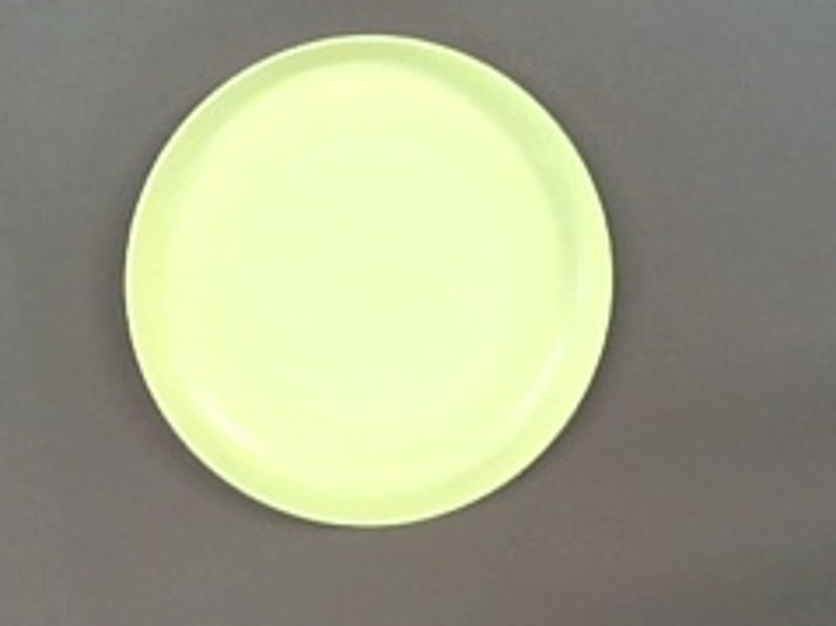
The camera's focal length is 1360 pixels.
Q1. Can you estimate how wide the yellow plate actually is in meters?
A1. 0.186

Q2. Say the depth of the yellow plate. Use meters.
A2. 0.524

